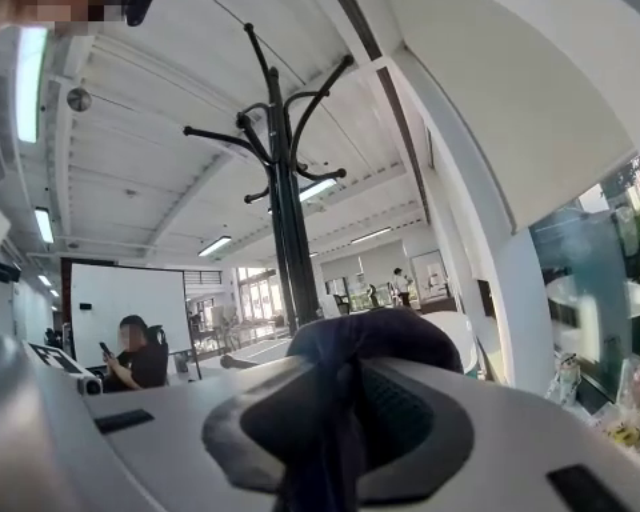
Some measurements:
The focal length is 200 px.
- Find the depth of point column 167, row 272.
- Approximately 200 centimeters
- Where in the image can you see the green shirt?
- I'd need a view that shows the green shirt, and this one doesn't.
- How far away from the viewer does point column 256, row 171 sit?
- Approximately 256 centimeters
